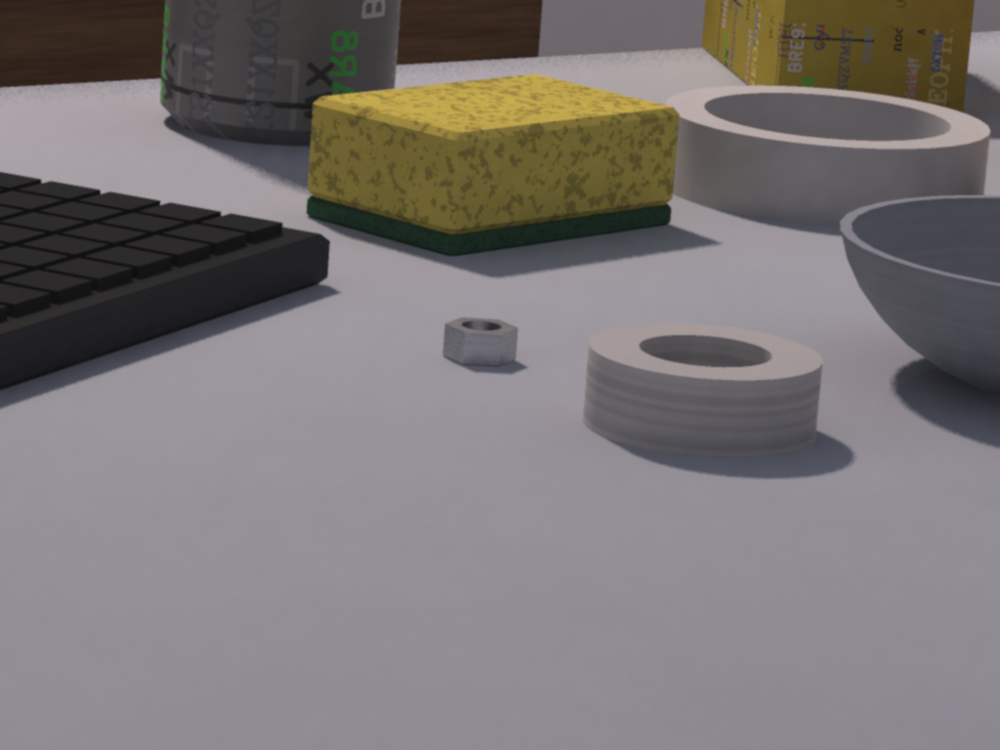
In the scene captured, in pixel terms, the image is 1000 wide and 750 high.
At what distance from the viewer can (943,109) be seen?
1363 mm

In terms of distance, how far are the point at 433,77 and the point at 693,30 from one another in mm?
2792

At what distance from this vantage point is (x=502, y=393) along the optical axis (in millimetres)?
1068

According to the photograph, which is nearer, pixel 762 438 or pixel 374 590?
pixel 374 590

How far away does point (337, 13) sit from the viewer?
4.406 ft

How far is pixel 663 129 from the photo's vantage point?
4.155 ft

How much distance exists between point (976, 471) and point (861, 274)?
0.089 m

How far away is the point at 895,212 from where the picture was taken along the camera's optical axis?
45.24 inches

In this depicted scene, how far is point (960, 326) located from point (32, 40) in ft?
2.597

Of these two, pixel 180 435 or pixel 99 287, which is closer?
pixel 180 435

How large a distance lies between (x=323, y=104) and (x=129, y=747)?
18.67 inches

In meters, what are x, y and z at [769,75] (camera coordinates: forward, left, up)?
(1.490, -0.092, 0.102)

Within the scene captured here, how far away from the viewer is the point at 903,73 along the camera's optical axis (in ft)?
4.869

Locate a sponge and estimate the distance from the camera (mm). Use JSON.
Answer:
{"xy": [491, 163], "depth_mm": 1217}

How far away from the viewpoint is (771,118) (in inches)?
54.06

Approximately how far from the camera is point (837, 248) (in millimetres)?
1264

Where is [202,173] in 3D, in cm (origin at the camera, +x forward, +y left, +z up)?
(130.3, 8.9, 6.0)

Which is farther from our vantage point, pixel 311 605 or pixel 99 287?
pixel 99 287
